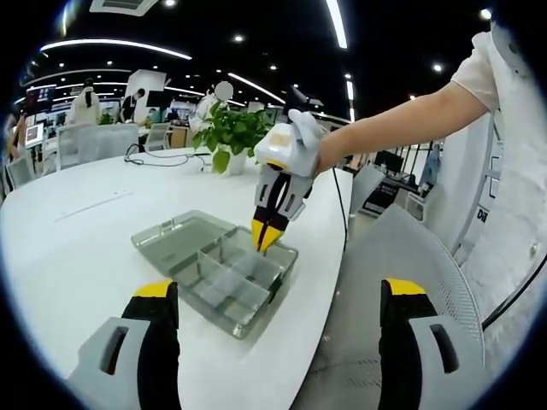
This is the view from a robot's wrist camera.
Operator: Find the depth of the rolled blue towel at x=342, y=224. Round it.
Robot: Not visible
